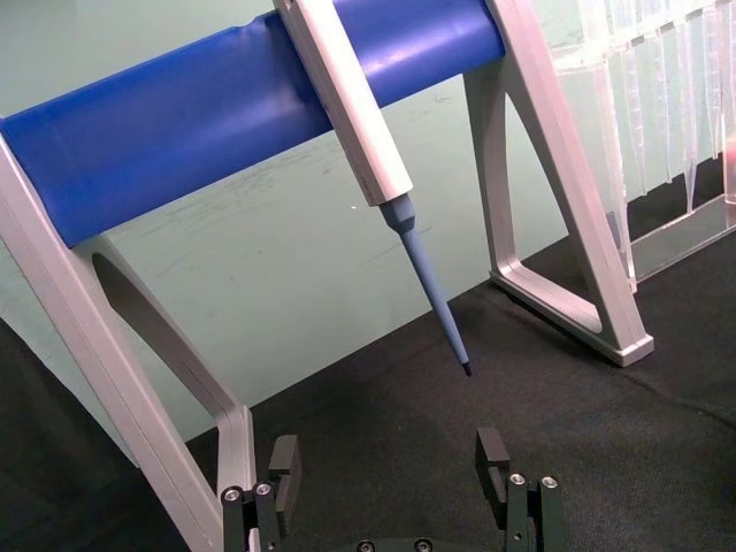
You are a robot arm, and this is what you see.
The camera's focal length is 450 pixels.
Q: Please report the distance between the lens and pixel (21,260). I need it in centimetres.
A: 22 cm.
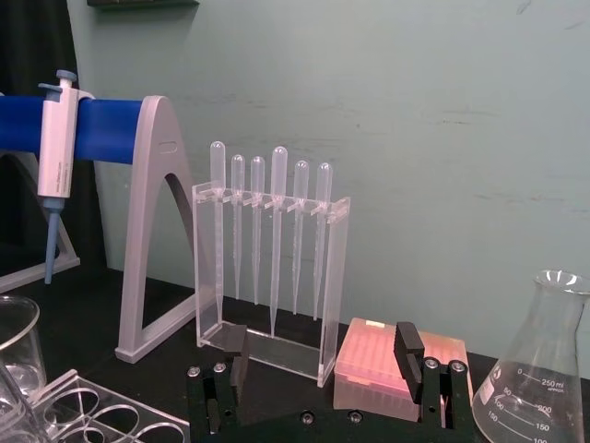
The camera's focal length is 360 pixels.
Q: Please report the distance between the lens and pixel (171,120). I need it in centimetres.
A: 39 cm.
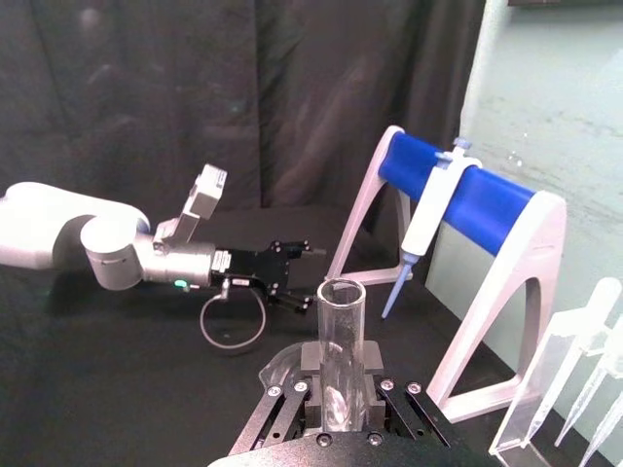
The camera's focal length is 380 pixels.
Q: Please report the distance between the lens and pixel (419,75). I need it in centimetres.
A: 87 cm.
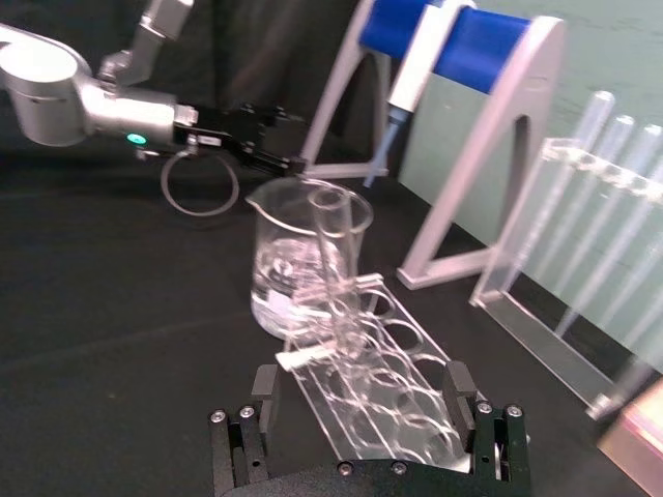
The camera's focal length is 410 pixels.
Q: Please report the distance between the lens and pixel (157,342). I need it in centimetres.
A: 34 cm.
